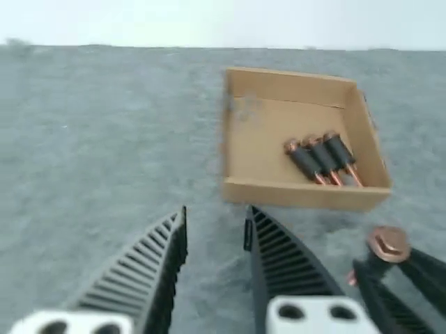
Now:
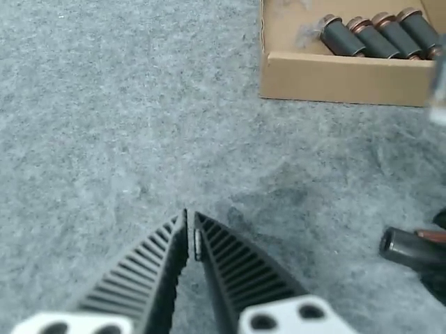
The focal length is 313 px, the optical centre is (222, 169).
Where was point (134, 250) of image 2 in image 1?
on the gripper
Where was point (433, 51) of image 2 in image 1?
[347, 166]
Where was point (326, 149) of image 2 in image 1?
hidden
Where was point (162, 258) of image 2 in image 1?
on the gripper
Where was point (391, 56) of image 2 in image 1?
[317, 172]
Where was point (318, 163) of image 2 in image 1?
hidden
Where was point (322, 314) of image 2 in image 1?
on the gripper
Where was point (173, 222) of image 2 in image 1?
on the gripper
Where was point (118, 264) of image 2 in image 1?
on the gripper
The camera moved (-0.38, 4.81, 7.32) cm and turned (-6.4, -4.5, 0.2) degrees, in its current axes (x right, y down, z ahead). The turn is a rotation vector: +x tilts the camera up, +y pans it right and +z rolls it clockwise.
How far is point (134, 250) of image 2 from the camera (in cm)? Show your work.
In image 1: it moves with the camera, so can't triangulate
Depth by eye ≈ 10.5 cm
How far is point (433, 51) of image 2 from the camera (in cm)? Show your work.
In image 1: (347, 166)
Lens distortion: small
With the camera's turn undone = (347, 166) rotated by (6.4, 4.5, -0.2) degrees = (378, 130)
Parallax in y = 130 - 51 = 79 px
Pixels from centre = 130 - 169 = -39 px
Depth = (focal length * move down - pixels from centre * move ahead) / parallax = (313 * 4.81 - (-39) * 7.32) / 79 = (1505.53 - (-285.48)) / 79 = 1791.01 / 79 = 22.7 cm
